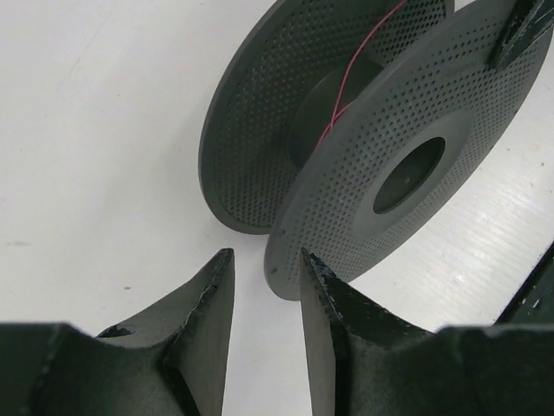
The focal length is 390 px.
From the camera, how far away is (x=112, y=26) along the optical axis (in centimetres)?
36.4

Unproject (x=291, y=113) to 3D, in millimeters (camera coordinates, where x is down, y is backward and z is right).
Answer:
(-50, -210, 8)

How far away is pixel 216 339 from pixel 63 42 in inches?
15.19

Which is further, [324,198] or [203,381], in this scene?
[324,198]

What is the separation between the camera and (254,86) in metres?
0.186

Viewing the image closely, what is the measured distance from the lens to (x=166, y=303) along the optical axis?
0.297 ft

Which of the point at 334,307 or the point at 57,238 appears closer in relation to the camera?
the point at 334,307

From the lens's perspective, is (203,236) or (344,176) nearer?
(344,176)

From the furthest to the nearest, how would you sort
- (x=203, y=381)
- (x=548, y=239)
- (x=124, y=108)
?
1. (x=124, y=108)
2. (x=548, y=239)
3. (x=203, y=381)

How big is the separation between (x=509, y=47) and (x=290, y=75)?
3.77 inches

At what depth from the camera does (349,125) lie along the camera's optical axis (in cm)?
15.2

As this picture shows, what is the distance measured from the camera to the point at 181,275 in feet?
1.133

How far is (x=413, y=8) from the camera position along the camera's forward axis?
21.6cm

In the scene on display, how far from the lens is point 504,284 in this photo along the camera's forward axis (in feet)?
1.038

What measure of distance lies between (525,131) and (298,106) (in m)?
0.223

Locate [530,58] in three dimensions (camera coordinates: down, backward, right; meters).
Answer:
(-0.075, -0.196, 0.128)

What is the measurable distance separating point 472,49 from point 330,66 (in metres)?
0.071

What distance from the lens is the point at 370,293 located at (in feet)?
1.073

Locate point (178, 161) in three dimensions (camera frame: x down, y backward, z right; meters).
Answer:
(-0.041, -0.350, -0.089)

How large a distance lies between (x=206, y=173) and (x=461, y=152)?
147 millimetres

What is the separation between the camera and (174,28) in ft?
1.172

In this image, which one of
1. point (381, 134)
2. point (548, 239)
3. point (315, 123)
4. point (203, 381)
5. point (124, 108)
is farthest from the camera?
point (124, 108)

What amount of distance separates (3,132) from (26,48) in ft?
0.279
